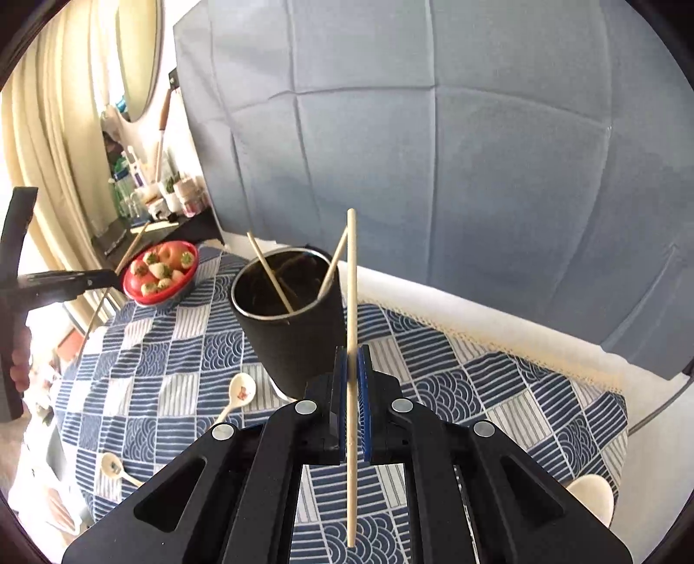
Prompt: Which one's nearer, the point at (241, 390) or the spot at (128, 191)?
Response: point at (241, 390)

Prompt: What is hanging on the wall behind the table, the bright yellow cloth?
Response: The cloth hanging behind the table is grey, not bright yellow.

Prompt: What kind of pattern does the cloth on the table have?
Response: Patchwork squares with stripes and curved lines

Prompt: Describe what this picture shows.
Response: A black gripper holds a thin wooden stick over a table with a patterned cloth, where there are a dark container with sticks in it, a red bowl of round items and some spoons, with a creased cloth hanging behind.

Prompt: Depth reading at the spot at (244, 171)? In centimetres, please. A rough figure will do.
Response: 49

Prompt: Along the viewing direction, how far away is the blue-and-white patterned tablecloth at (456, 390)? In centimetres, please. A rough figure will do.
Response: 30

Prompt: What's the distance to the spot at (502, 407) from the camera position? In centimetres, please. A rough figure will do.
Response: 27

